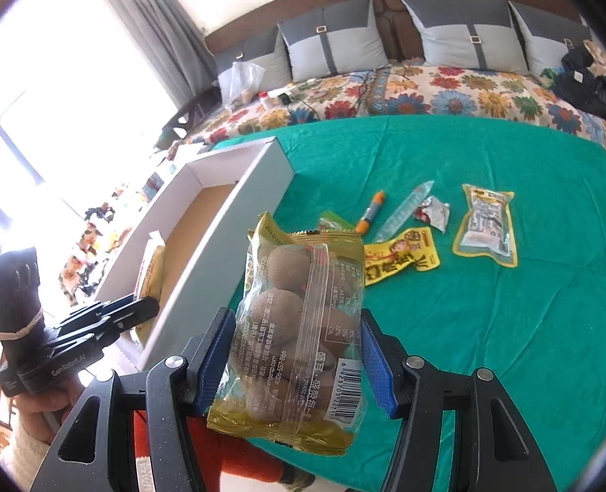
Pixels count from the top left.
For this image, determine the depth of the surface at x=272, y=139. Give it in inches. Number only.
17.9

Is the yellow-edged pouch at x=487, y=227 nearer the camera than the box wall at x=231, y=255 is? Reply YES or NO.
YES.

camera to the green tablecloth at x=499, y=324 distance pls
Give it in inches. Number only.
8.4

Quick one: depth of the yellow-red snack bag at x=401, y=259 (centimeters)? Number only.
30.8

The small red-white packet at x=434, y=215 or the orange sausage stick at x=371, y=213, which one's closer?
small red-white packet

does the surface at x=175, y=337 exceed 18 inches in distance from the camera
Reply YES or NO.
NO.

